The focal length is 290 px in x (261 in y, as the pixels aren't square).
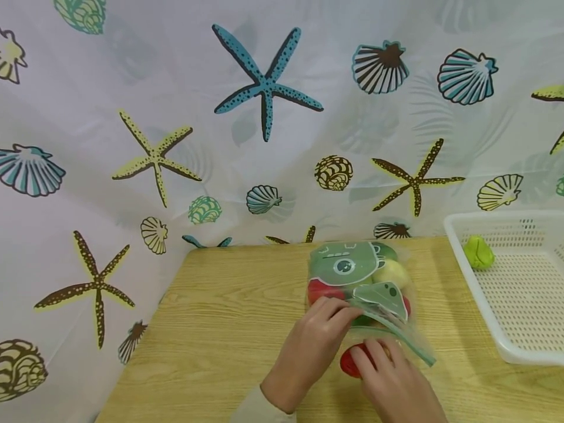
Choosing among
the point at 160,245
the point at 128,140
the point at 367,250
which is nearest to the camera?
the point at 128,140

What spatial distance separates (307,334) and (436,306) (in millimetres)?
338

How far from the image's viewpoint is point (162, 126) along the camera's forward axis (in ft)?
1.969

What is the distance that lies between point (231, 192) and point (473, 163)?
1.729ft

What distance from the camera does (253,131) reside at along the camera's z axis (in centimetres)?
58.2

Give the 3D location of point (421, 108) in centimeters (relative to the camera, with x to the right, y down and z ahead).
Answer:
(25.1, -20.5, 51.5)

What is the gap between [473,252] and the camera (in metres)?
0.584

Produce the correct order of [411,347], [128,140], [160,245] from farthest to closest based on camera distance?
[160,245] > [128,140] > [411,347]

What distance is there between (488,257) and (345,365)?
402 millimetres

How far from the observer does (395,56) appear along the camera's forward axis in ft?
1.487

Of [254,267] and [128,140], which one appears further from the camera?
[254,267]

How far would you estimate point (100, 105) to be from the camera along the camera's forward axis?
504 millimetres

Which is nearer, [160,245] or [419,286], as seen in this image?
[419,286]

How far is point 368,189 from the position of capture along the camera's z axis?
648 millimetres

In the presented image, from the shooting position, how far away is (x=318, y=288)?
23.05 inches

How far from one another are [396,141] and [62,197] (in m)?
0.589

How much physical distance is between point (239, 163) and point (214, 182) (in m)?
0.091

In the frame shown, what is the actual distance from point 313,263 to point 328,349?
29.4 centimetres

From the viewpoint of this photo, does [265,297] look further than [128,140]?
Yes

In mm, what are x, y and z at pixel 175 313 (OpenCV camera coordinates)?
(-236, 253, 678)

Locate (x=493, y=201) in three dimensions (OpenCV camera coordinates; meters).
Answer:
(0.478, -0.025, 0.635)

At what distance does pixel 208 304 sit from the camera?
26.58 inches

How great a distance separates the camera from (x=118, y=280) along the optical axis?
586 millimetres
